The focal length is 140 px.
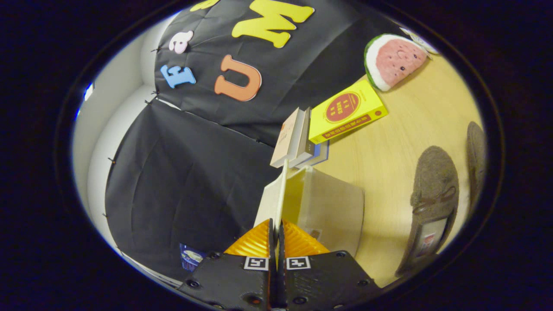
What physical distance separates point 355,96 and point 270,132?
0.740 meters

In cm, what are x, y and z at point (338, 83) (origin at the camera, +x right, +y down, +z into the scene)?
(29.1, -43.5, 56.2)

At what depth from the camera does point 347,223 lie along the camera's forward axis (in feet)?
0.625

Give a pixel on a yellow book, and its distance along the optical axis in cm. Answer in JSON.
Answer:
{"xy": [347, 111], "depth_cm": 36.6}

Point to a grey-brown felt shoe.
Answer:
[432, 194]

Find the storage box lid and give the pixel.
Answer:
(281,190)

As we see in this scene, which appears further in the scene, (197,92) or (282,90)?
(197,92)

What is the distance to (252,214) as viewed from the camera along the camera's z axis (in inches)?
38.48

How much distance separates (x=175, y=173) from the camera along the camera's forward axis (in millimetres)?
881

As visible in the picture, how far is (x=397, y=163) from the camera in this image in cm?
21.1

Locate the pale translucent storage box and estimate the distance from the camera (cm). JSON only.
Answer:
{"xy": [328, 209], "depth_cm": 18.2}

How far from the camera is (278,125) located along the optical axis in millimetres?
943

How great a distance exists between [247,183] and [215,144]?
1.461 feet

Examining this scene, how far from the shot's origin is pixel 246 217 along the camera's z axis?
962 millimetres

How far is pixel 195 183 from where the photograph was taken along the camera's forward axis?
92.7cm

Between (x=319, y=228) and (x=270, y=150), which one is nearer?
(x=319, y=228)

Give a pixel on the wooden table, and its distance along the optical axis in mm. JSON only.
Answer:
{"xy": [389, 155], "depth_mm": 239}

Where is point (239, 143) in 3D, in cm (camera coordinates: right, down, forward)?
(-32.7, -13.6, 107.5)

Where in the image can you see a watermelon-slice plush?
[394, 60]

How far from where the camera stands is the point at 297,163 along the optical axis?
55.1cm

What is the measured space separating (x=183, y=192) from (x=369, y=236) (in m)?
1.150

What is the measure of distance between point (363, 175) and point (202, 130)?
1.190m

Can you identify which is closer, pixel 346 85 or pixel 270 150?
pixel 346 85
